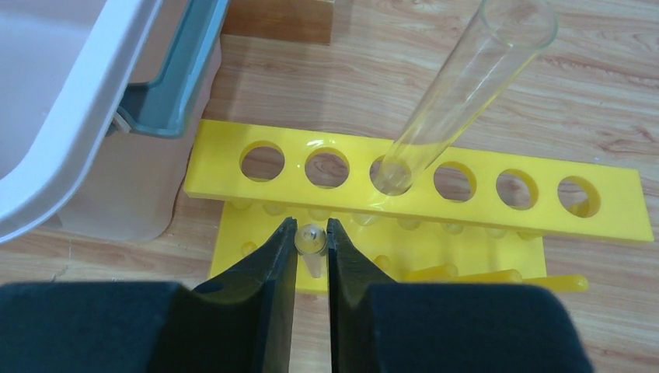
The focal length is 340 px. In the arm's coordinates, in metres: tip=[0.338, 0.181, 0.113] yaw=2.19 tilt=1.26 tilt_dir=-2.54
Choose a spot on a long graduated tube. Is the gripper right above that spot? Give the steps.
Long graduated tube: pixel (479, 61)
Where the gripper would land: (312, 228)
Error right in the image ~ 0.041 m
Error up in the image ~ 0.023 m
Image right, in the arm's axes = (cos(yaw), sin(yaw)) = (cos(2.19), sin(2.19)) = (-0.580, 0.814)
Image up, in the arm's axes = (-sin(yaw), cos(yaw)) = (-0.814, -0.580)
Move = error right * image right + error up * image up = 0.041 * (-0.580, 0.814) + 0.023 * (-0.814, -0.580) = (-0.043, 0.020) m
Target = tip + move = (0.338, 0.181) + (-0.043, 0.020) = (0.295, 0.201) m
Distance to move = sqrt((-0.043)**2 + 0.020**2) = 0.047 m
Lined up (within 0.02 m)? 0.047 >= 0.02, so no
